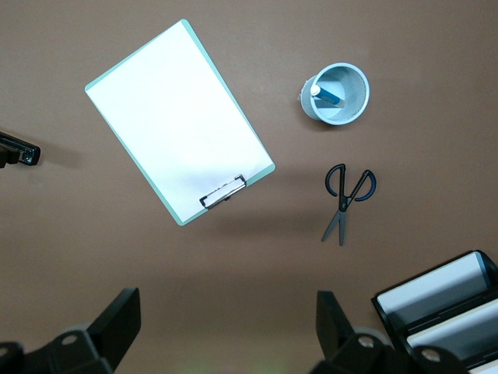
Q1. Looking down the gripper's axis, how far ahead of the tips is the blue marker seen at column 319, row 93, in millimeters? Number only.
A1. 330

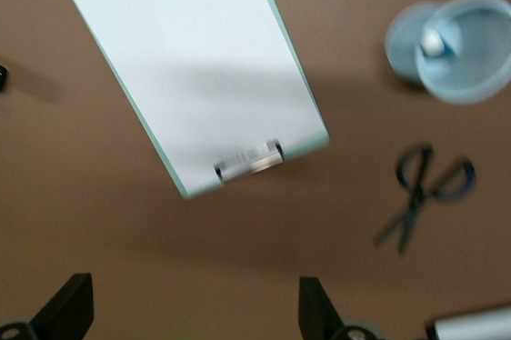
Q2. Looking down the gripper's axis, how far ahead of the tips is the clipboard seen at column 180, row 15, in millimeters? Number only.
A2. 292

